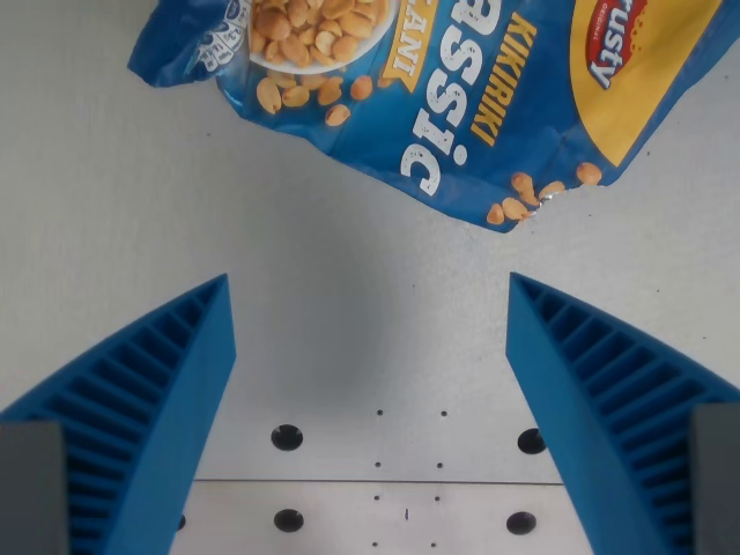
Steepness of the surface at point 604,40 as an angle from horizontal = 18 degrees
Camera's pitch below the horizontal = 66 degrees
